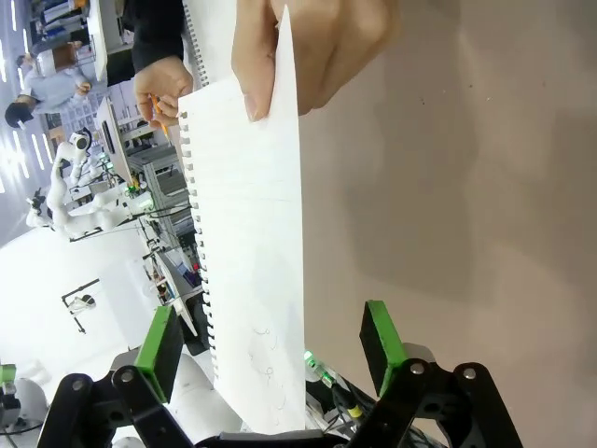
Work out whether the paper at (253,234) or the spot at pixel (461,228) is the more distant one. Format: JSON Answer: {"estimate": "spot at pixel (461,228)"}
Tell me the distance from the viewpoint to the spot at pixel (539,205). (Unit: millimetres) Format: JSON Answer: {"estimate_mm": 158}
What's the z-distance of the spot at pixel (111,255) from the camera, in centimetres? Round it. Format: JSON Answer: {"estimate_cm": 222}
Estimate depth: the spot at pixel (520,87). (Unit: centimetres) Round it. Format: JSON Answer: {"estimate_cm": 14}
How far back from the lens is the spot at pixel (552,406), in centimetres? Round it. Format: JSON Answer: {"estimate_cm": 18}
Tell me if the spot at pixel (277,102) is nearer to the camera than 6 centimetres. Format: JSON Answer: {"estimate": false}
